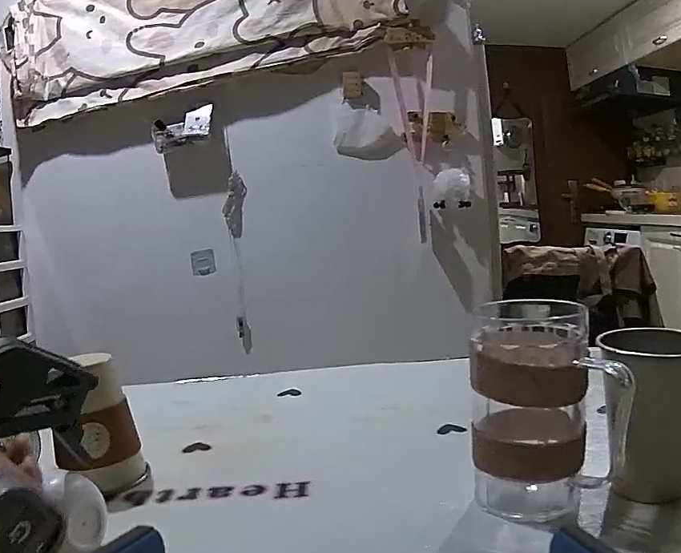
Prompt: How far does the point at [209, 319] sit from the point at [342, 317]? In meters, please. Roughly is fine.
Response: Straight-line distance, the point at [342, 317] to the point at [209, 319]: 0.3 m.

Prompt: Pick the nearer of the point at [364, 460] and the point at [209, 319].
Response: Of the two, the point at [364, 460] and the point at [209, 319], the one nearest the camera is the point at [364, 460].

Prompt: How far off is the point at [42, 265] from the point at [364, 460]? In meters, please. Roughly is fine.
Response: In the real scene, the point at [364, 460] and the point at [42, 265] are separated by 1.2 m, point to point.

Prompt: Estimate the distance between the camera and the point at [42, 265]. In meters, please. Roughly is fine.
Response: The point at [42, 265] lies at roughly 1.3 m from the camera.

